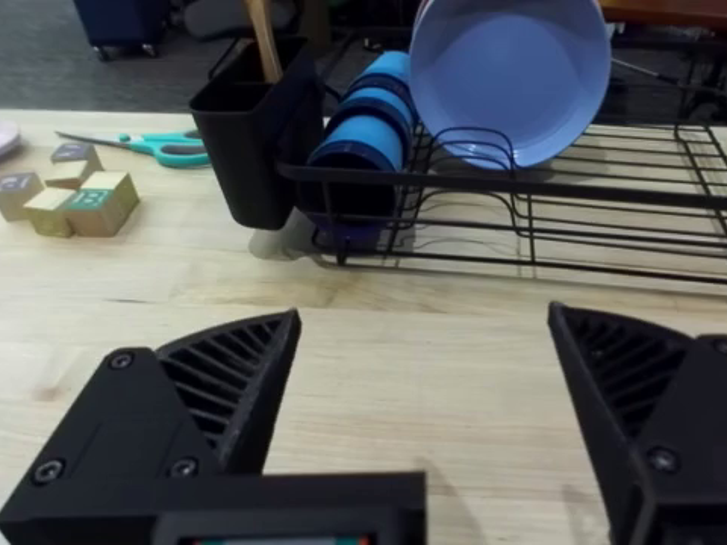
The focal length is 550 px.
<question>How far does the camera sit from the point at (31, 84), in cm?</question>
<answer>316</answer>
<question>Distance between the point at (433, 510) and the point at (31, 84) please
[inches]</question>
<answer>141</answer>
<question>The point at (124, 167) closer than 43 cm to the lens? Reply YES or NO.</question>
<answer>NO</answer>
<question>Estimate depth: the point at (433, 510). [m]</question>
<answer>0.29</answer>
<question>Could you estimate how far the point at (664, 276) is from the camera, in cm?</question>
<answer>41</answer>
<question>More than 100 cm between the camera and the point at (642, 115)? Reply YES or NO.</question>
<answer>YES</answer>
